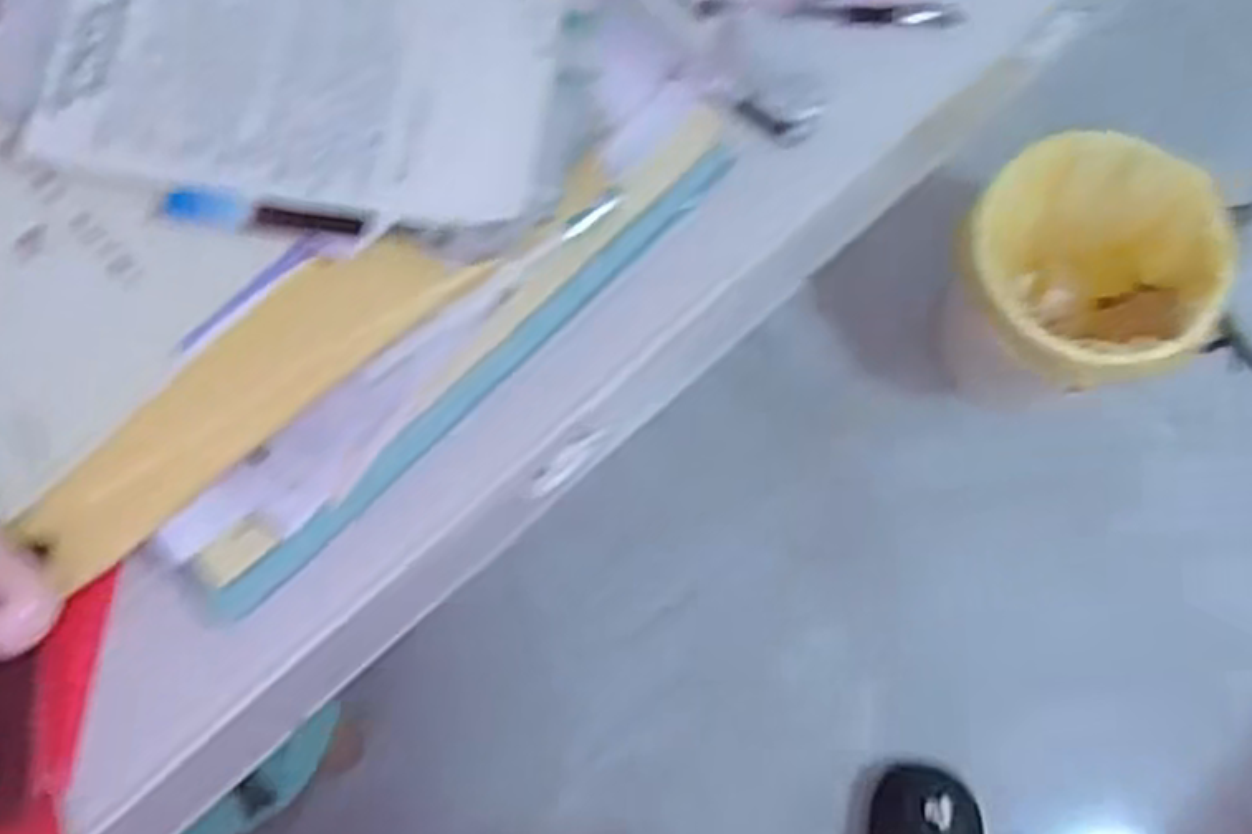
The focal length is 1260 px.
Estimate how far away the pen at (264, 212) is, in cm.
61.9
